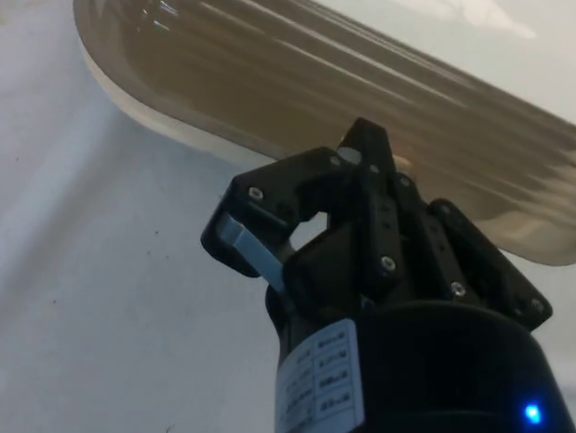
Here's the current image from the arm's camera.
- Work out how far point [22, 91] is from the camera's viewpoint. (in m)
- about 0.481 m
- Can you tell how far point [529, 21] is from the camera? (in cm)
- about 22.2 cm
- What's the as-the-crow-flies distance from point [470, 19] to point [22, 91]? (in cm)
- about 39.3 cm
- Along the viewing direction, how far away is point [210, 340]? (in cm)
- about 61.5 cm
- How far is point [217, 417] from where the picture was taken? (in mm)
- about 669 mm
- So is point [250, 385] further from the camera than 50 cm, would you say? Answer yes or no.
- yes
